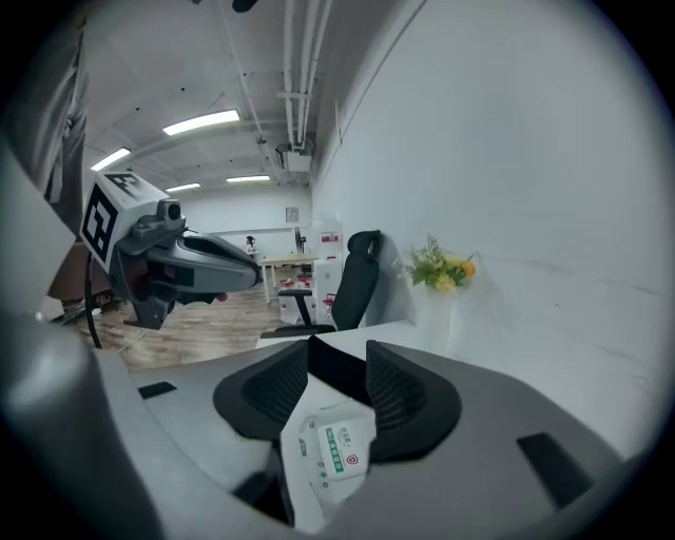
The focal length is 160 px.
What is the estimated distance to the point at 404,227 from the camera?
63.9 centimetres

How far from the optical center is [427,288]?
14.33 inches

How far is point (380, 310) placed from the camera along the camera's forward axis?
90.9 cm

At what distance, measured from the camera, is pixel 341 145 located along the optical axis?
4.593 feet

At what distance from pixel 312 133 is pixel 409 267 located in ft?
11.777

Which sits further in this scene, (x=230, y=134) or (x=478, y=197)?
(x=230, y=134)

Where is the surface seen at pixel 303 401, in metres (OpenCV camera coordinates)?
(-0.083, 0.305, 0.298)

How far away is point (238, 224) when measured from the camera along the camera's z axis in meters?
4.791

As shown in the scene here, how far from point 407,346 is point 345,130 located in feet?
5.619

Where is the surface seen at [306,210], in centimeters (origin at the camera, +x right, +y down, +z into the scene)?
(-112.4, -192.4, 518.1)

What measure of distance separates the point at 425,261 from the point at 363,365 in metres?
0.314

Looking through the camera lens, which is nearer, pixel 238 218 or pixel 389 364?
pixel 389 364

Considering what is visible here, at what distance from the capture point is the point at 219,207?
14.760 feet

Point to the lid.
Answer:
(341, 448)

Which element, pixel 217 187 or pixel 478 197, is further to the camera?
pixel 217 187

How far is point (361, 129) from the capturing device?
0.927 metres

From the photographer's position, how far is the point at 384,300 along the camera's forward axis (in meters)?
0.857

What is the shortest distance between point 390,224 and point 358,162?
652mm
